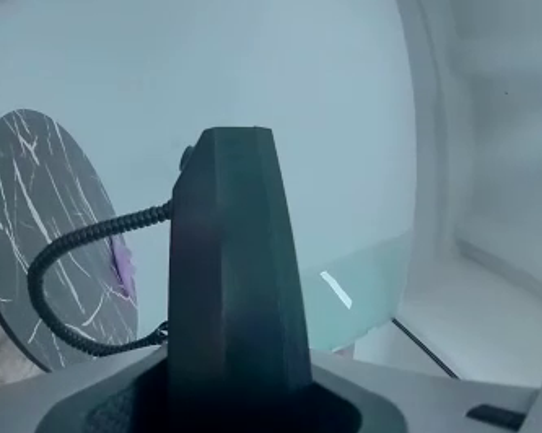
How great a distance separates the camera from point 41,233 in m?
0.38

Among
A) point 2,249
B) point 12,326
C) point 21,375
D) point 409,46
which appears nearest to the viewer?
point 12,326

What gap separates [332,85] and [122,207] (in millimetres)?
1165

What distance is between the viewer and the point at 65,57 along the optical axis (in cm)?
67.3

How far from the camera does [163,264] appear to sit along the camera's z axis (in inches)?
42.89

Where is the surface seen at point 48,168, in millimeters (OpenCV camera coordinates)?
(-571, -136, 474)

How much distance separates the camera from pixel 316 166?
1281 millimetres

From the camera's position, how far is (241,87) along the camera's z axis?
1.01 metres

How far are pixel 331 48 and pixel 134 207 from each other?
4.000 feet

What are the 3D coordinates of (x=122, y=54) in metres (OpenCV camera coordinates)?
(-0.562, -0.670, 0.774)

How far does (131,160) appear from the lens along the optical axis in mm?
911

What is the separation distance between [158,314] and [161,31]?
1354 mm

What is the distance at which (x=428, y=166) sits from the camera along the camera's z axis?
1.80 metres

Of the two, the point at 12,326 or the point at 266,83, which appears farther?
the point at 266,83

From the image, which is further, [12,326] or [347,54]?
[347,54]

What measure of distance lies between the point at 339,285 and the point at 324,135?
955 millimetres

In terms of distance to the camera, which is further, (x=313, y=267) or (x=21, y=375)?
(x=313, y=267)

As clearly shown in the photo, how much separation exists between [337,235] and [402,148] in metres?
0.69

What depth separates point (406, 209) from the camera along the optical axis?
1662mm

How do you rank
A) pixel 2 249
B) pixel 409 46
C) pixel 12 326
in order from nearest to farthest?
pixel 12 326 < pixel 2 249 < pixel 409 46

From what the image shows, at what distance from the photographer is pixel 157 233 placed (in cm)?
103.6

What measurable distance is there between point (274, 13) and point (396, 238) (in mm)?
1546

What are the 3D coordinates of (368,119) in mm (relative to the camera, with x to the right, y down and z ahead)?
(550, -531, 1321)
